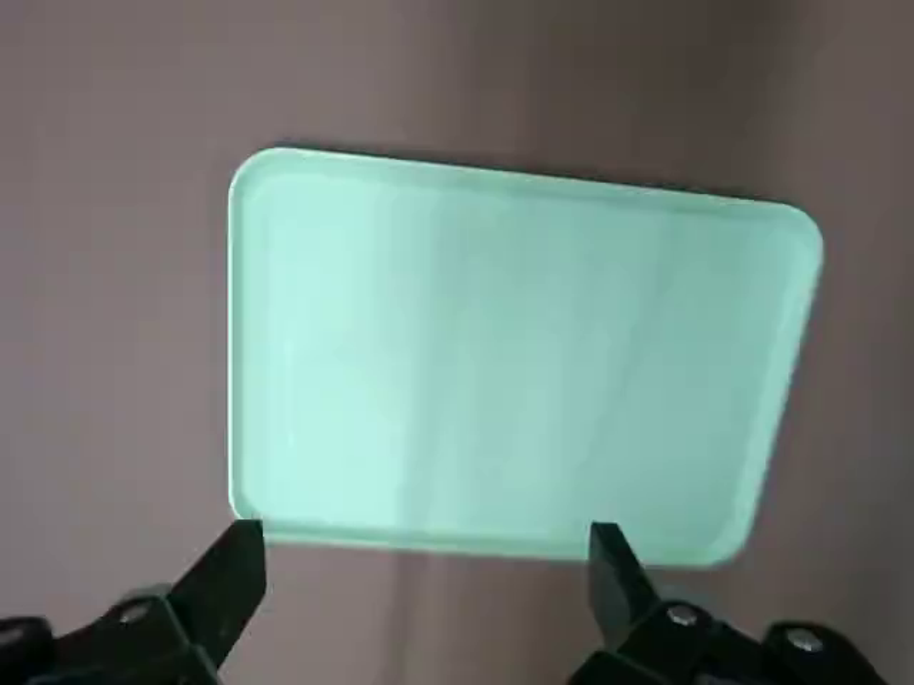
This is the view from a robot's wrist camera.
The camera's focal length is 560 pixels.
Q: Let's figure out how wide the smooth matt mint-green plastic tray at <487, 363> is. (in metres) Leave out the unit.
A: 0.275
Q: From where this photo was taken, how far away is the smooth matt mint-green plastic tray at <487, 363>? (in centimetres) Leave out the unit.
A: 38.4
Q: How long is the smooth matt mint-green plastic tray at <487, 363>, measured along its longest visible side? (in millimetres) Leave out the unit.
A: 393
